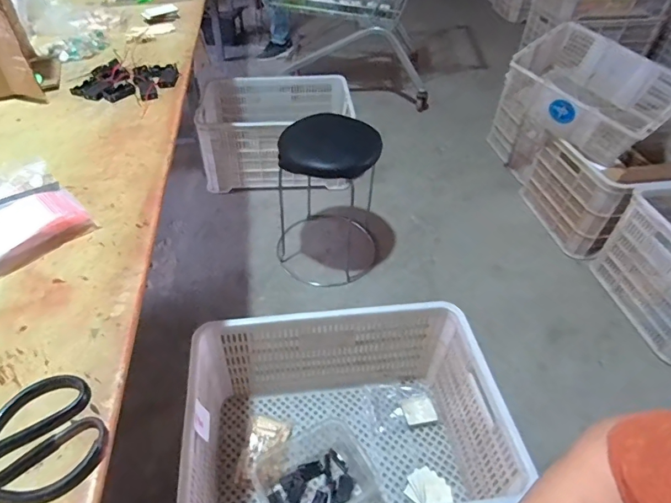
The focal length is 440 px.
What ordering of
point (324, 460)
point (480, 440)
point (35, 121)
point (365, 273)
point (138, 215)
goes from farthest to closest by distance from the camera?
point (365, 273)
point (324, 460)
point (480, 440)
point (35, 121)
point (138, 215)

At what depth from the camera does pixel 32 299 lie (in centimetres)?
48.3

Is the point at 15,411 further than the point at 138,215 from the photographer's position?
No

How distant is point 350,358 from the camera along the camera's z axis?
3.756ft

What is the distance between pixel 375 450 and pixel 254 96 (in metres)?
1.592

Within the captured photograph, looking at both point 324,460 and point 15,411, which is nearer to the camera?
point 15,411

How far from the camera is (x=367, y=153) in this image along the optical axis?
4.148 ft

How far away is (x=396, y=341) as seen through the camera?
112.3 cm

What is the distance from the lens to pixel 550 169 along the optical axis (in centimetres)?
172.5

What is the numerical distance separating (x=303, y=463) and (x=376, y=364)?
302 millimetres

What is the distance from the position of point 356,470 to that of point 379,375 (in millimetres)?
253

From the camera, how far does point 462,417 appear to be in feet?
3.462

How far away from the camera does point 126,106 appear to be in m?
0.815

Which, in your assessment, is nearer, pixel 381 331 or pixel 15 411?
pixel 15 411

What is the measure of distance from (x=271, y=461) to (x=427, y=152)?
152.1 cm

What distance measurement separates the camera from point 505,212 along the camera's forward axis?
1823mm

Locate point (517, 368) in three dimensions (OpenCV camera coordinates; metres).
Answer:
(0.503, 0.325, 1.292)

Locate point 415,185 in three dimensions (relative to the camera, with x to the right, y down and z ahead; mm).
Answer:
(332, -284, 1886)

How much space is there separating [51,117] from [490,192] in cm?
164.4

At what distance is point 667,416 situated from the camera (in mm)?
353

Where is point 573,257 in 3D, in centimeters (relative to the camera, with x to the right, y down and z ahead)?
(83.0, 1.8, 163.1)

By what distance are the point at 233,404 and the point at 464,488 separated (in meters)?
0.595

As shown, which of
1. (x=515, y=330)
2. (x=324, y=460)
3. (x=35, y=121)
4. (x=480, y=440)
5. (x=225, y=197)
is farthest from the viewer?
(x=225, y=197)
